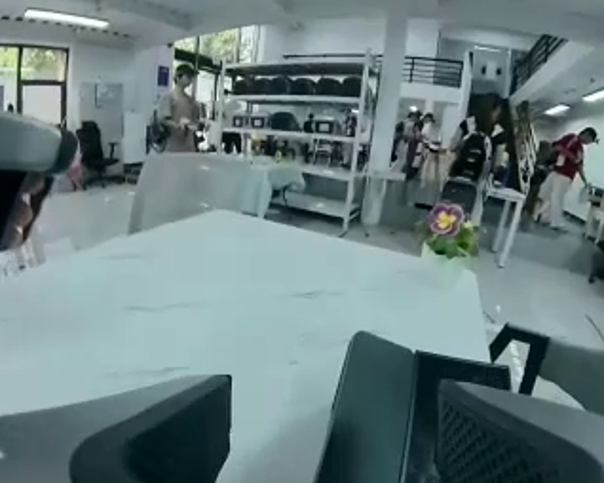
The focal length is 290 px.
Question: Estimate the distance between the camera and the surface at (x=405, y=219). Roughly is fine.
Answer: 376cm

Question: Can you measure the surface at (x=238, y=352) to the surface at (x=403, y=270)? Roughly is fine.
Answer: 36cm

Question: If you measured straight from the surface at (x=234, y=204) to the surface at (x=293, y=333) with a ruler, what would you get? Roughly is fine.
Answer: 70cm

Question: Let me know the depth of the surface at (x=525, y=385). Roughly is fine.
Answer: 57cm

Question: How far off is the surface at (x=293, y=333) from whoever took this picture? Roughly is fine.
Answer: 36cm

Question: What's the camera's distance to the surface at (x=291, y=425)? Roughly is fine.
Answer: 24cm

